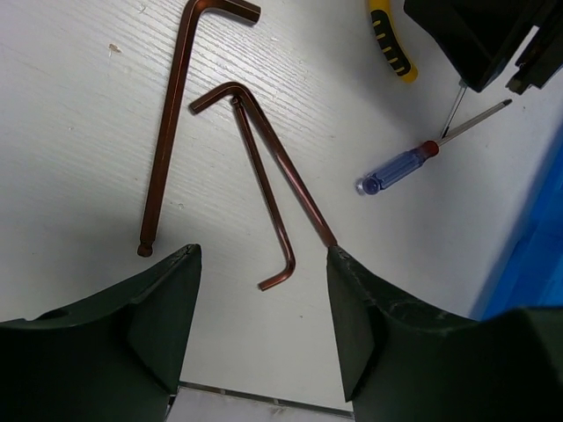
Hand placement for shoving the brown L-shaped hex key near [159, 182] toward the gripper: right or left side of it, from the camera's view?
[A] right [B] left
-> B
Would turning the camera right swing it away from or toward the brown L-shaped hex key near [159, 182]?
[A] away from [B] toward
-> A
